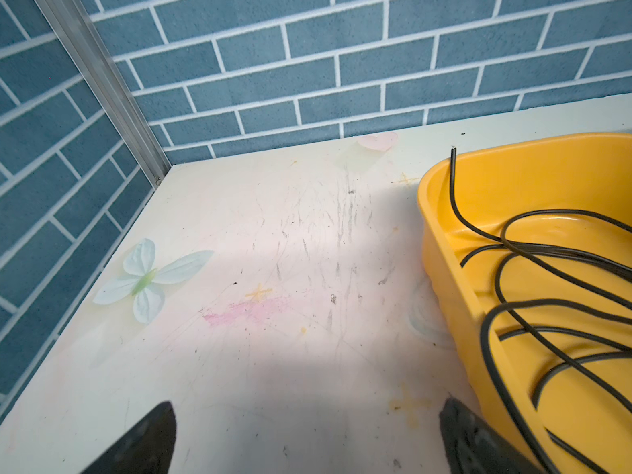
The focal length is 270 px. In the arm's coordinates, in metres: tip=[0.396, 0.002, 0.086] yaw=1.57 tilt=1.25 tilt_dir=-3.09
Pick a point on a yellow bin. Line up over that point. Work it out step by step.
Yellow bin: pixel (628, 176)
Spot straight below the gripper: (324, 461)
Error right in the image ≈ 0.221 m
Error up in the image ≈ 0.135 m
Image right, in the arm's axes = (cos(yaw), sin(yaw)) = (cos(1.57), sin(1.57)) = (0.001, 1.000)
Image up, in the arm's axes = (-sin(yaw), cos(yaw)) = (-1.000, 0.001)
Move = error right × image right + error up × image up = 0.221 × (0.001, 1.000) + 0.135 × (-1.000, 0.001) = (-0.135, 0.221) m
Target = tip + move = (0.396, 0.002) + (-0.135, 0.221) = (0.261, 0.223) m
Distance to move = √((-0.135)² + 0.221²) = 0.259 m
Already lined up (within 0.02 m)? 0.259 ≥ 0.02, so no
